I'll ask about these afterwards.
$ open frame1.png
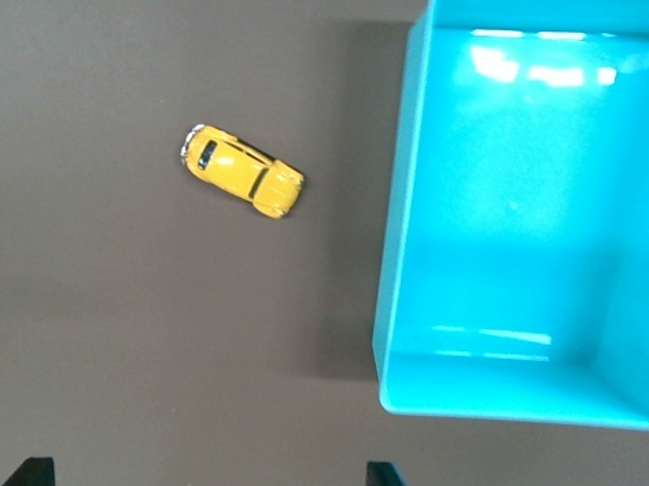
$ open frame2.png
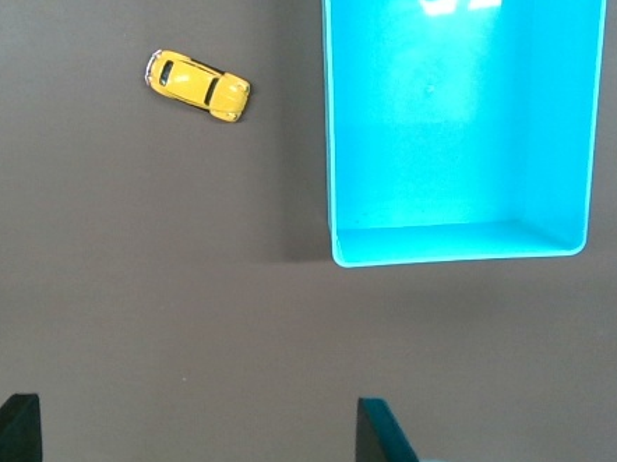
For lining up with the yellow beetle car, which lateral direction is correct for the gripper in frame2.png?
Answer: left
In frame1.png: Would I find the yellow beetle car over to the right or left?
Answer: left
